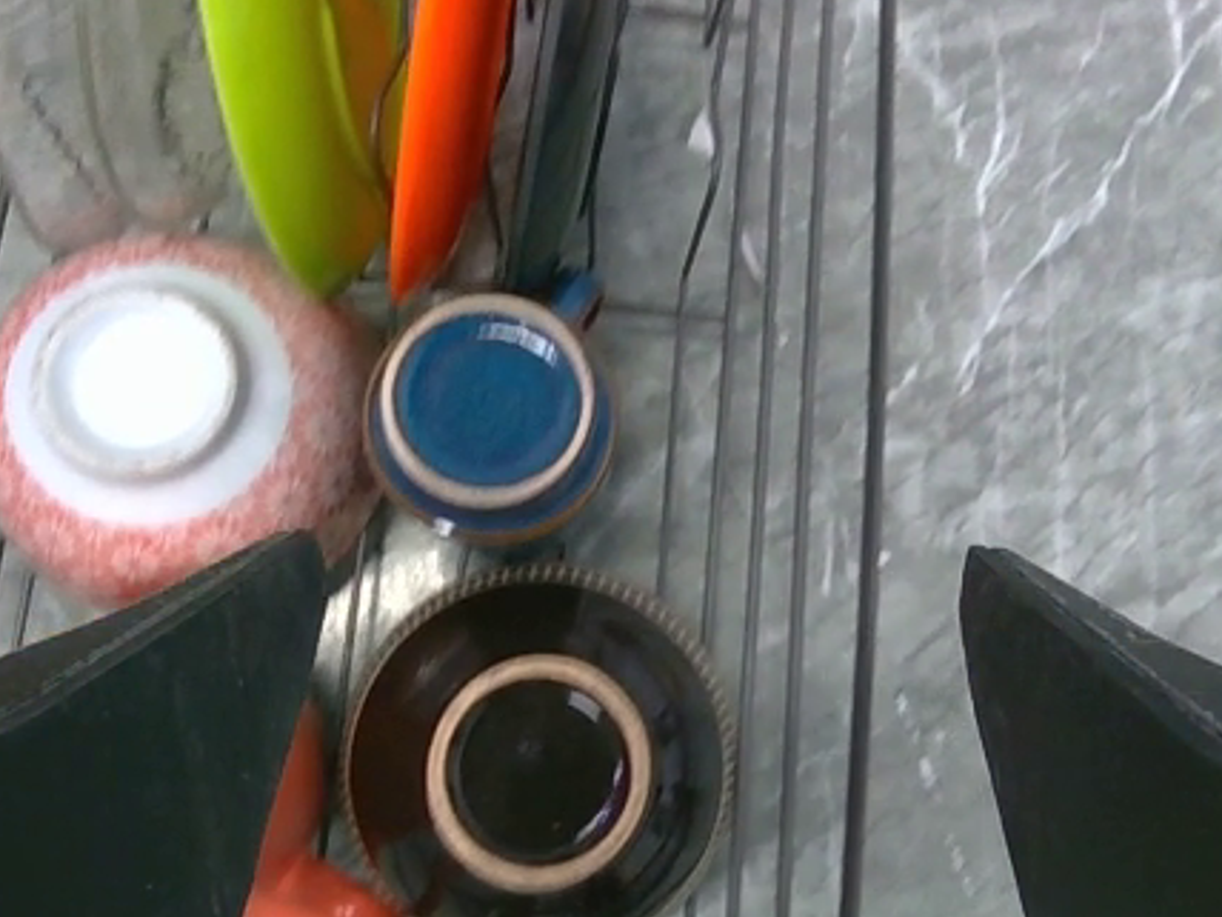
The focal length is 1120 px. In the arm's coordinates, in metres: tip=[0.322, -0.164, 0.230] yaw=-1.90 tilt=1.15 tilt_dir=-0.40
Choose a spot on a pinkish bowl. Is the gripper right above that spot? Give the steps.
Pinkish bowl: pixel (132, 412)
Going straight down, the gripper lands at: (568, 643)
Offset right in the image ≈ -0.110 m
Offset up in the image ≈ 0.052 m
Image right, in the arm's axes = (cos(yaw), sin(yaw)) = (cos(-1.90), sin(-1.90)) = (-0.323, -0.946)
Image up, in the arm's axes = (-sin(yaw), cos(yaw)) = (0.946, -0.323)
Move = offset right · image right + offset up · image up = -0.110 · (-0.323, -0.946) + 0.052 · (0.946, -0.323) = (0.085, 0.087) m
Goal = tip + move = (0.322, -0.164) + (0.085, 0.087) = (0.407, -0.077) m
Distance to move = √(0.085² + 0.087²) = 0.122 m
Lined up (within 0.02 m)? 0.122 ≥ 0.02, so no
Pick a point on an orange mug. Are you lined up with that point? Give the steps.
Orange mug: pixel (321, 907)
Going straight down, the gripper lands at: (568, 643)
Offset right in the image ≈ -0.055 m
Offset up in the image ≈ -0.062 m
Image right, in the arm's axes = (cos(yaw), sin(yaw)) = (cos(-1.90), sin(-1.90)) = (-0.323, -0.946)
Image up, in the arm's axes = (-sin(yaw), cos(yaw)) = (0.946, -0.323)
Move = offset right · image right + offset up · image up = -0.055 · (-0.323, -0.946) + (-0.062) · (0.946, -0.323) = (-0.041, 0.072) m
Goal = tip + move = (0.322, -0.164) + (-0.041, 0.072) = (0.281, -0.092) m
Distance to move = √((-0.041)² + 0.072²) = 0.083 m
Lined up (within 0.02 m)? 0.083 ≥ 0.02, so no
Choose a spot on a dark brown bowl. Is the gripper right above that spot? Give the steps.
Dark brown bowl: pixel (532, 752)
Going straight down, the gripper lands at: (568, 643)
Offset right in the image ≈ -0.008 m
Offset up in the image ≈ -0.027 m
Image right, in the arm's axes = (cos(yaw), sin(yaw)) = (cos(-1.90), sin(-1.90)) = (-0.323, -0.946)
Image up, in the arm's axes = (-sin(yaw), cos(yaw)) = (0.946, -0.323)
Move = offset right · image right + offset up · image up = -0.008 · (-0.323, -0.946) + (-0.027) · (0.946, -0.323) = (-0.023, 0.016) m
Goal = tip + move = (0.322, -0.164) + (-0.023, 0.016) = (0.299, -0.148) m
Distance to move = √((-0.023)² + 0.016²) = 0.028 m
Lined up (within 0.02 m)? 0.028 ≥ 0.02, so no
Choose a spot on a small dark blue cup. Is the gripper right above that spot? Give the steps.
Small dark blue cup: pixel (492, 412)
Going straight down, the gripper lands at: (568, 643)
Offset right in the image ≈ -0.022 m
Offset up in the image ≈ 0.051 m
Image right, in the arm's axes = (cos(yaw), sin(yaw)) = (cos(-1.90), sin(-1.90)) = (-0.323, -0.946)
Image up, in the arm's axes = (-sin(yaw), cos(yaw)) = (0.946, -0.323)
Move = offset right · image right + offset up · image up = -0.022 · (-0.323, -0.946) + 0.051 · (0.946, -0.323) = (0.055, 0.004) m
Goal = tip + move = (0.322, -0.164) + (0.055, 0.004) = (0.377, -0.160) m
Distance to move = √(0.055² + 0.004²) = 0.055 m
Lined up (within 0.02 m)? 0.055 ≥ 0.02, so no
